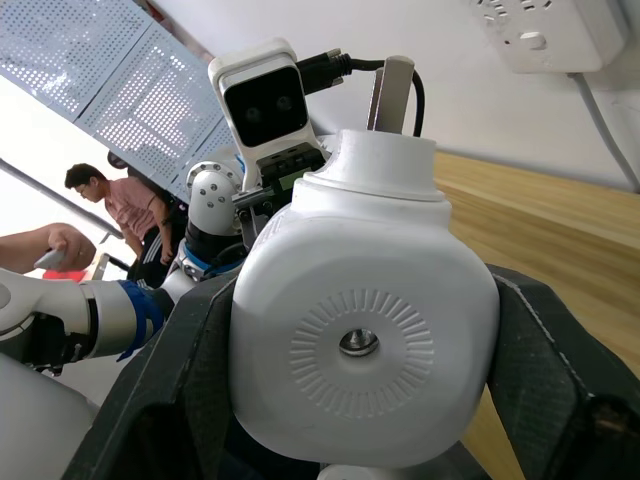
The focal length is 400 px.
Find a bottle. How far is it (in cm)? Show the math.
Location: (365, 310)
Opposite edges: (237, 284), (498, 314)
Span in pixels = sqrt((498 - 237)**2 + (314 - 284)**2) = 263 px
True span ~ 5.4 cm
Depth = focal length * true span / span in pixels = 400 * 5.4 / 263 = 8.2 cm
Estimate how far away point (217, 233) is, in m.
0.340
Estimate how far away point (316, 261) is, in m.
0.076
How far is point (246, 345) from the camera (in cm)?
8.0
